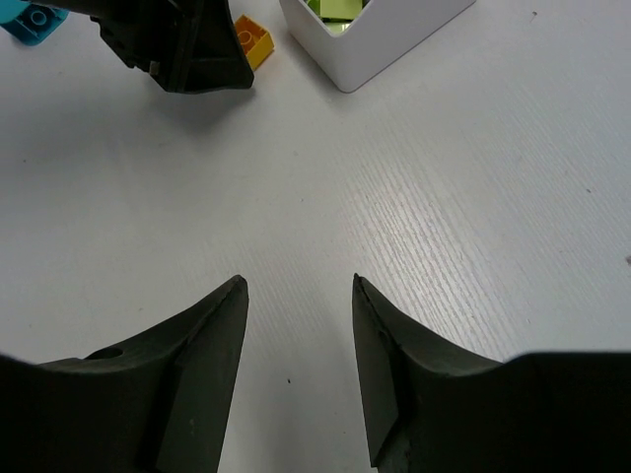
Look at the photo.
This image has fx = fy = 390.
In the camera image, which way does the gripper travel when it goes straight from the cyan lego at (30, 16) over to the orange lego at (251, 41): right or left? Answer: right
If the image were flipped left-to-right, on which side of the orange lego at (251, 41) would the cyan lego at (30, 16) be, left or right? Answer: right
